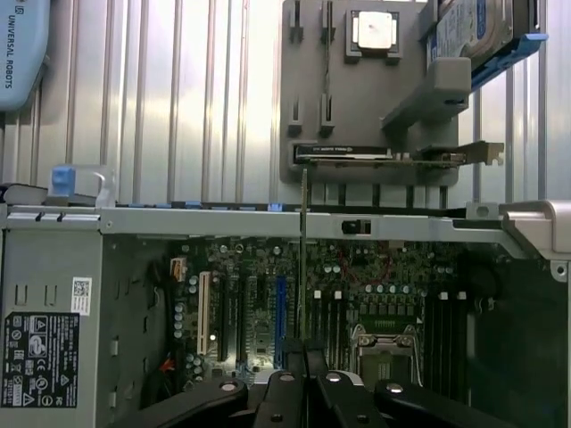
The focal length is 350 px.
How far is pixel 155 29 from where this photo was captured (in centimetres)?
41.0

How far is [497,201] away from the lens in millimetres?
413

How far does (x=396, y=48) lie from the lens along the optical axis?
398 millimetres

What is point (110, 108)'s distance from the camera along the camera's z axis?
40.5cm

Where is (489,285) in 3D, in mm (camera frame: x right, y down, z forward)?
(204, 68, 348)

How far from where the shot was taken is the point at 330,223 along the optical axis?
0.779 feet

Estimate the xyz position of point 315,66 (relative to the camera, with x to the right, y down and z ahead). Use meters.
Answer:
(0.035, -0.175, 0.404)

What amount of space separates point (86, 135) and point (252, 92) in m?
0.20

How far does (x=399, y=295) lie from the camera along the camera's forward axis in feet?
1.27

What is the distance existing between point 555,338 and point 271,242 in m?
0.26

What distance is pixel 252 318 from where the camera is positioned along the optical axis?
38.3cm

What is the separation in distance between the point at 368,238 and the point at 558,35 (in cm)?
40.7

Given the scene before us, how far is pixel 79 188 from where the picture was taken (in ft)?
0.88

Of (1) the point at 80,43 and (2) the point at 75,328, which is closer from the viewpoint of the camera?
(2) the point at 75,328

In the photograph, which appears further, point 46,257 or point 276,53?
point 276,53

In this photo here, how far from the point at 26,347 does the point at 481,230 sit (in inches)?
12.96

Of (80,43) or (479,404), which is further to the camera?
(80,43)

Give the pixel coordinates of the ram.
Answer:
(304,258)

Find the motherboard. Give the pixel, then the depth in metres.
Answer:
[375,295], 0.385 metres
